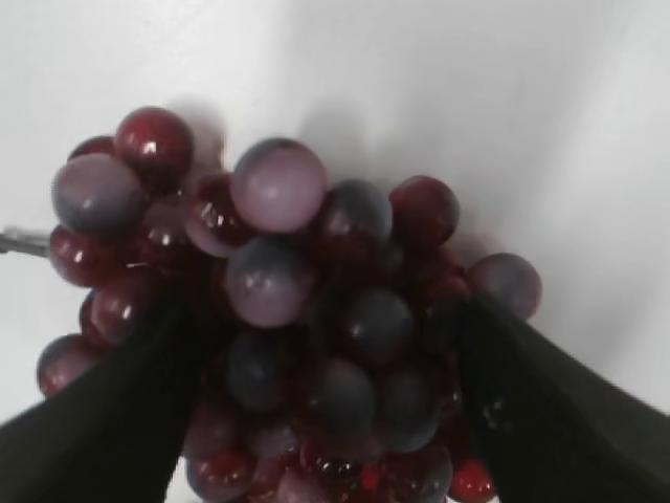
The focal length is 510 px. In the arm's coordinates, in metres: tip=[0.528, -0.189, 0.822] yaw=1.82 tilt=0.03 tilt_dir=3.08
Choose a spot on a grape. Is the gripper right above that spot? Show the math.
Grape: at (270, 285)
Going straight down, the gripper lands at: (332, 340)
Error right in the picture ≈ -0.012 m
Error up in the picture ≈ 0.024 m
Picture right, in the arm's axes = (cos(yaw), sin(yaw)) = (cos(1.82), sin(1.82)) = (-0.247, 0.969)
Picture up, in the arm's axes = (-sin(yaw), cos(yaw)) = (-0.969, -0.247)
Move = error right × picture right + error up × picture up = -0.012 × (-0.247, 0.969) + 0.024 × (-0.969, -0.247) = (-0.020, -0.018) m
Target = tip + move = (0.528, -0.189) + (-0.020, -0.018) = (0.508, -0.207) m
Distance to move = √((-0.020)² + (-0.018)²) = 0.027 m
Lined up (within 0.02 m)? 0.027 ≥ 0.02, so no
